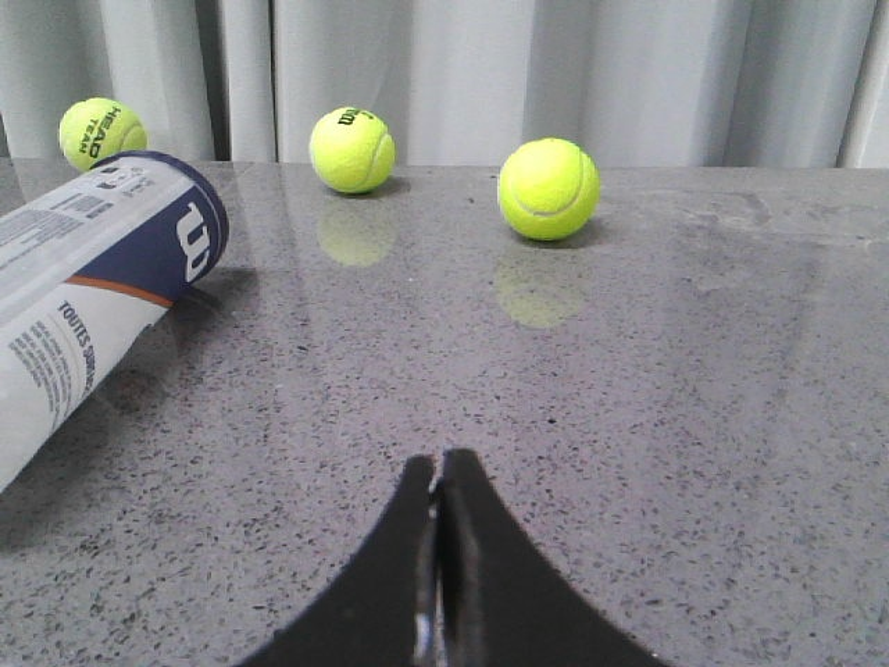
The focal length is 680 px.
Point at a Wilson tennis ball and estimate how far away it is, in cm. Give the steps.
Pixel: (547, 184)
Edge pixels: (497, 188), (599, 188)
Apparent size = 599 − 497 = 102 px
Actual size ≈ 6.6 cm
Distance from the camera = focal length × actual size ÷ apparent size = 680 × 6.6 ÷ 102 = 44.0 cm
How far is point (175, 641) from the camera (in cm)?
18.3
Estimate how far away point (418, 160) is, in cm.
67.0
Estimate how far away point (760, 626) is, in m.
0.189
